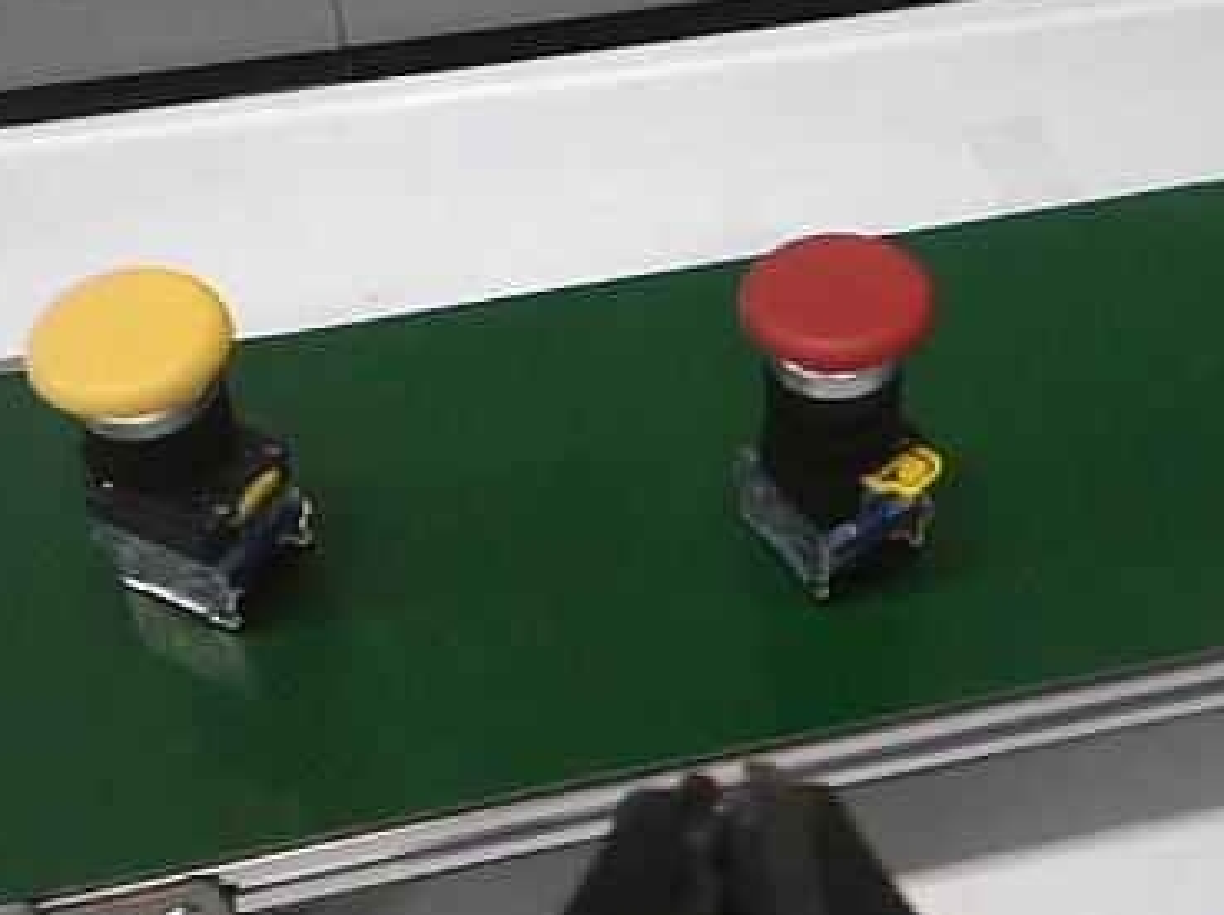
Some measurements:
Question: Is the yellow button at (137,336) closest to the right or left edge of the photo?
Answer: Left.

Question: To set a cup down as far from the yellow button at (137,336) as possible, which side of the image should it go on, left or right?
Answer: Right.

